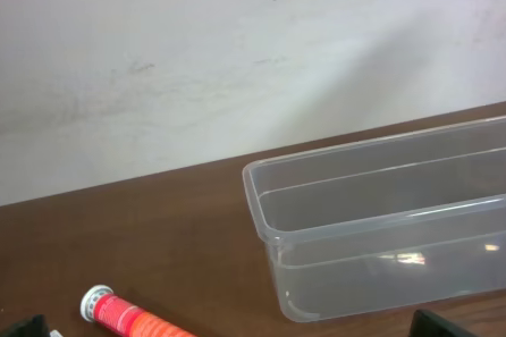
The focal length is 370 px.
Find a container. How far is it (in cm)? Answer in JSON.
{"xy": [394, 230], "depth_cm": 25.4}
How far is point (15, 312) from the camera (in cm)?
37.1
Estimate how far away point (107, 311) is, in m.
0.317
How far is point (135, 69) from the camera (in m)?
0.549
